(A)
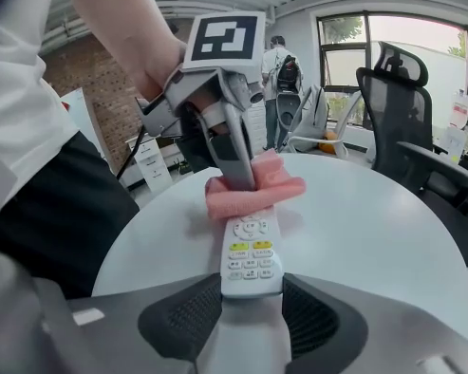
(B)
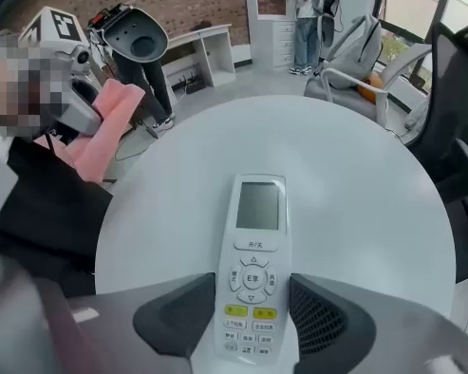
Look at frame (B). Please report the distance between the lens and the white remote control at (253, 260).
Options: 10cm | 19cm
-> 10cm
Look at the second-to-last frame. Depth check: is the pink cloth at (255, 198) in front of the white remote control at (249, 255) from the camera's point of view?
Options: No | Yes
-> No
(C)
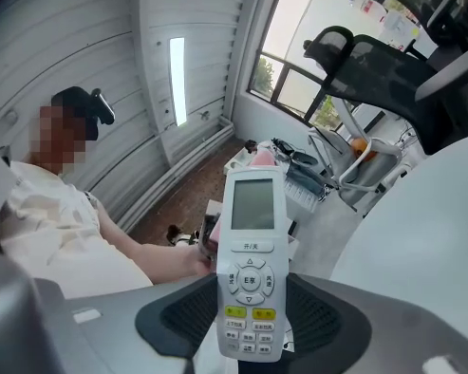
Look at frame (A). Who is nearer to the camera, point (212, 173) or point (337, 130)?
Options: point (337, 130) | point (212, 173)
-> point (212, 173)
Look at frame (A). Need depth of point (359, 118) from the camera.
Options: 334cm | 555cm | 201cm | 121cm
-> 201cm
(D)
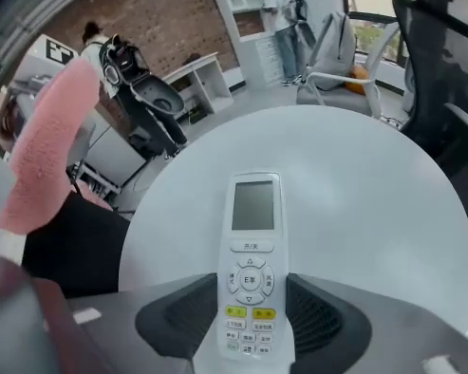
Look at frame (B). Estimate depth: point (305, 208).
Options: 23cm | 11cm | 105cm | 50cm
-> 11cm
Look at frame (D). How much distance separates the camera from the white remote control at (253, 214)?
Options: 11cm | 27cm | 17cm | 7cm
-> 11cm
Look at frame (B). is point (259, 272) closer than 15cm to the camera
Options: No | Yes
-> Yes
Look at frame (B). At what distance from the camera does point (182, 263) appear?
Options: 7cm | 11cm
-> 11cm
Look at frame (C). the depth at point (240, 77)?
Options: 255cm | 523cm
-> 255cm
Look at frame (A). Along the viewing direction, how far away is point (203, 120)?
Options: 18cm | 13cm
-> 13cm
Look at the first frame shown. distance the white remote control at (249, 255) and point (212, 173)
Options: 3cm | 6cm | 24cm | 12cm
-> 24cm
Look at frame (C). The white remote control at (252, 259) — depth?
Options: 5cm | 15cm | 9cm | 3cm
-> 9cm
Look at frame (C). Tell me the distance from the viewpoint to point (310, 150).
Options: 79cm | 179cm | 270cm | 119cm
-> 270cm
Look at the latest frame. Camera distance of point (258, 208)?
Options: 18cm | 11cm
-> 11cm
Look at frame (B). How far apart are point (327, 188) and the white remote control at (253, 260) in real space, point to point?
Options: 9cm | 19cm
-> 9cm
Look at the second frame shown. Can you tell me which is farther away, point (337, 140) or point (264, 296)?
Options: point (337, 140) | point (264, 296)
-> point (337, 140)
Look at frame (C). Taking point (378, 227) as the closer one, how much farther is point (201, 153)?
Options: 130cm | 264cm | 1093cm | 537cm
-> 264cm
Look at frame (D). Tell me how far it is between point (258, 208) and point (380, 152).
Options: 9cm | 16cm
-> 16cm
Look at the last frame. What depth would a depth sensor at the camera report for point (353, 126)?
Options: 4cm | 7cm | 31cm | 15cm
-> 15cm
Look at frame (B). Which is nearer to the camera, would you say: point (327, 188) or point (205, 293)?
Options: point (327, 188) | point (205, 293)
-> point (205, 293)
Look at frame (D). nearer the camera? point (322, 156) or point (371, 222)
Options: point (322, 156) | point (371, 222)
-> point (371, 222)
